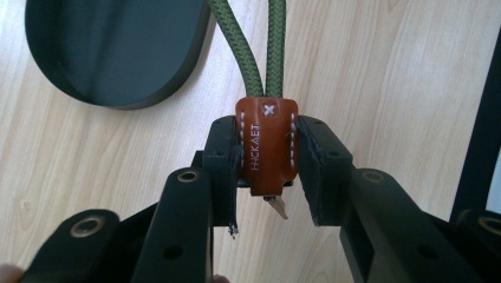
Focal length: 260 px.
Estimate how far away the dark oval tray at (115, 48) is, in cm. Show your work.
True size ≈ 14.6 cm
Edges: (32, 54), (199, 54)
Size in the image = 199 − 32 = 167 px
Distance = focal length × true size ÷ size in the image = 260 × 14.6 ÷ 167 = 22.7 cm
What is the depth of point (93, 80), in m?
0.251
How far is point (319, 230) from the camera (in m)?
0.243
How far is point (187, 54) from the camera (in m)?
0.220
